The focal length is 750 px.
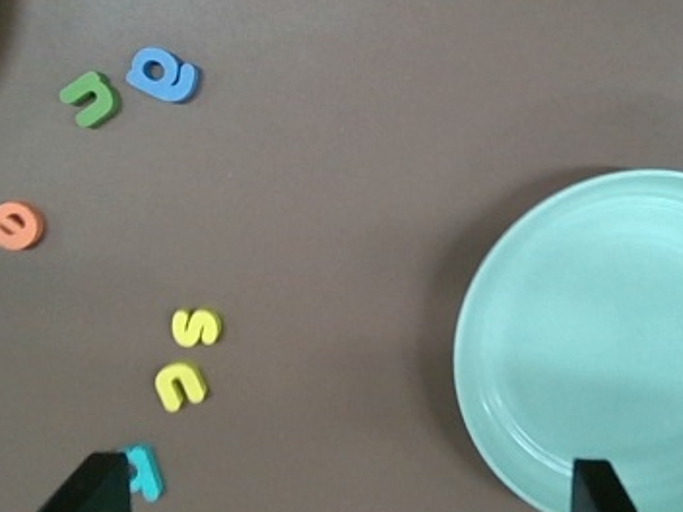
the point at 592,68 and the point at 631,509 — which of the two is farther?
the point at 592,68

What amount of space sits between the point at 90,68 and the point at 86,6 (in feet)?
0.106

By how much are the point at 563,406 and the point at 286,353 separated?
0.156 metres

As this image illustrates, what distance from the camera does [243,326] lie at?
0.425 meters

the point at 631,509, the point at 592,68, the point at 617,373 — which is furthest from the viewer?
the point at 617,373

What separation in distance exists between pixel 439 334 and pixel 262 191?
0.409ft

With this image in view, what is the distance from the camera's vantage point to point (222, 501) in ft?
1.465

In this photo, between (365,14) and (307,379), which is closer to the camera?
(365,14)

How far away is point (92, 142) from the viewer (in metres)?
0.412

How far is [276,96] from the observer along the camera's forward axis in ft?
1.309

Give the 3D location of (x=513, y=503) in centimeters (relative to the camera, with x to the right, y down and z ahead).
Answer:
(9.9, 14.1, 43.2)

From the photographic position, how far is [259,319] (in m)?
0.424

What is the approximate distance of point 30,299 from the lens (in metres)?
0.432

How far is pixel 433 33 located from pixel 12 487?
34.9 cm

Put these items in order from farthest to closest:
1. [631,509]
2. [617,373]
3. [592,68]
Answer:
[617,373] > [592,68] > [631,509]

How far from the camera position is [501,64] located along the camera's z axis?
1.267 feet

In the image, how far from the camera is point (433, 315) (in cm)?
41.5

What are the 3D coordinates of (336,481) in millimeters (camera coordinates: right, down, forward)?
(-2, 128, 439)

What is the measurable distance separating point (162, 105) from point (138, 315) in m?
0.116

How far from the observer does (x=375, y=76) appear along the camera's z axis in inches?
15.47

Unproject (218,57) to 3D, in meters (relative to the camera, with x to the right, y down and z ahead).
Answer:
(-0.065, -0.106, 0.398)

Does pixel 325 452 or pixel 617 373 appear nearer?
pixel 617 373

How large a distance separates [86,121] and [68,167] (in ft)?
0.098
